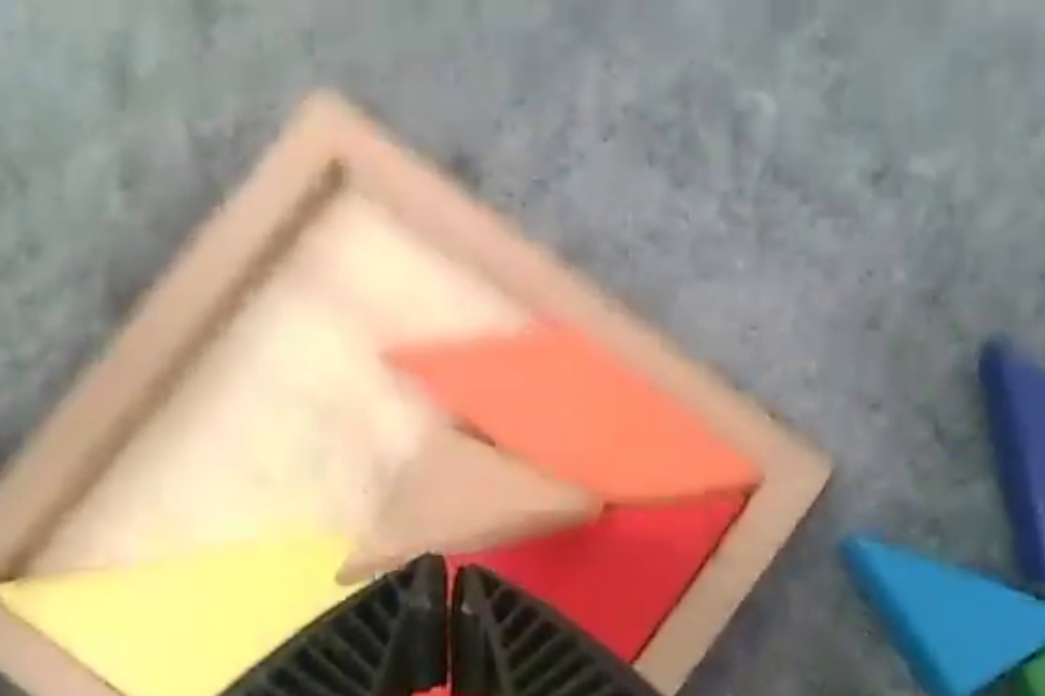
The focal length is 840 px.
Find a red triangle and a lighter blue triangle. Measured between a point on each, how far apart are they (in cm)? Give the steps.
Red triangle: pixel (618, 571), depth ≈ 15.7 cm
Lighter blue triangle: pixel (965, 629), depth ≈ 15.7 cm
Offset across the image ≈ 6.5 cm
Depth offset = 15.7 − 15.7 = 0.0 cm
Straight-line distance = √(offset across the image² + depth offset²) = √(6.5² + 0.0²) = 6.5 cm
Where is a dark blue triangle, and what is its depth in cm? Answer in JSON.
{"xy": [1044, 430], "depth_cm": 16.4}
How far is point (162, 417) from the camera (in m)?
0.16
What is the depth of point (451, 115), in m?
0.17
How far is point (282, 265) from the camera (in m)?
0.16
